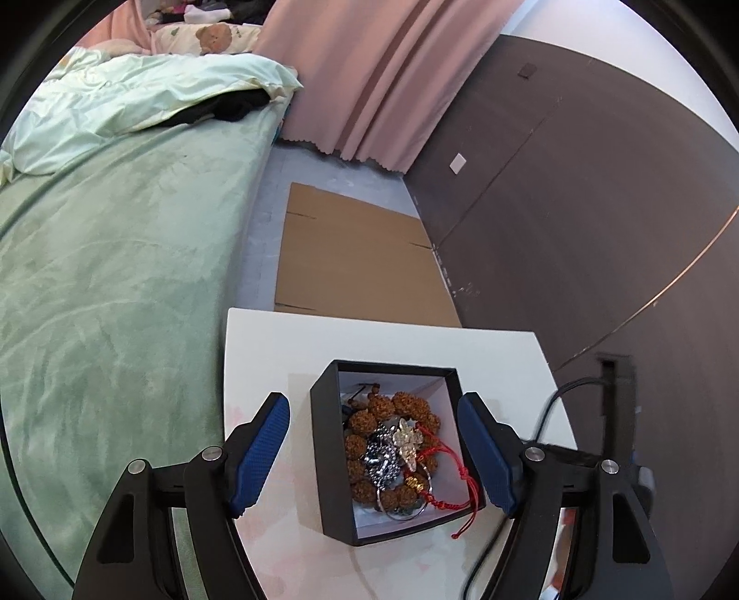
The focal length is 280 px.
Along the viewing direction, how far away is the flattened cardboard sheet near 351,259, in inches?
Roughly 39.6 in.

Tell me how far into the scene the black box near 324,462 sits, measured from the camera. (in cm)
Roughly 17.0 cm.

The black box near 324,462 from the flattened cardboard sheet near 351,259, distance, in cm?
Roughly 89.5 cm.

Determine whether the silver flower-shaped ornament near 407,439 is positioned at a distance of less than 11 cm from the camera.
No.

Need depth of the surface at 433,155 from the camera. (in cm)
Roughly 133.2 cm.

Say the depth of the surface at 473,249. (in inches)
Roughly 41.0 in.

